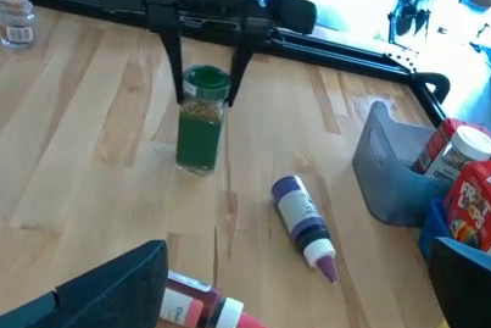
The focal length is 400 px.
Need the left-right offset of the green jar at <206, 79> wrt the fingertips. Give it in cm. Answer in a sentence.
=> To line the gripper up with the green jar at <206, 79>, it needs to move 7cm to the left.
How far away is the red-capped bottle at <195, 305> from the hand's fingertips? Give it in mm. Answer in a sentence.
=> The separation between the fingertips and the red-capped bottle at <195, 305> measures 201mm.
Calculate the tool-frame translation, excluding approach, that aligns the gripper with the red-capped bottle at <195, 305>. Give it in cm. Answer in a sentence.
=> In the gripper's own frame, pointing the fingers straight at the red-capped bottle at <195, 305> calls for a shift of 6cm to the left and 12cm down.
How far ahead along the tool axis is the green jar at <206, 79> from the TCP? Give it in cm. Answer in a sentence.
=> In the pointing direction, the distance still to close between the jaws and the green jar at <206, 79> is 29cm.
